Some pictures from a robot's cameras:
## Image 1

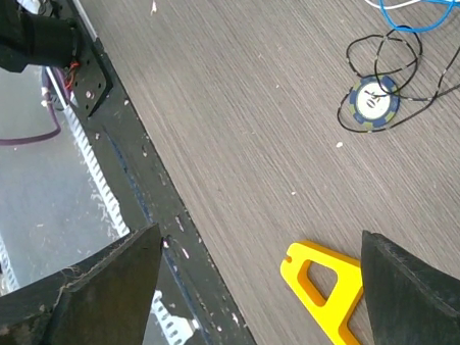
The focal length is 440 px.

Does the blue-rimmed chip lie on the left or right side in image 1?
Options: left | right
right
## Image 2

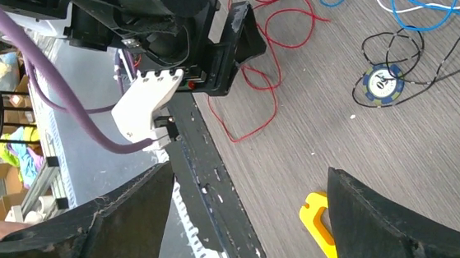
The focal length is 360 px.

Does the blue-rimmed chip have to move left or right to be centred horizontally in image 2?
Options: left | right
left
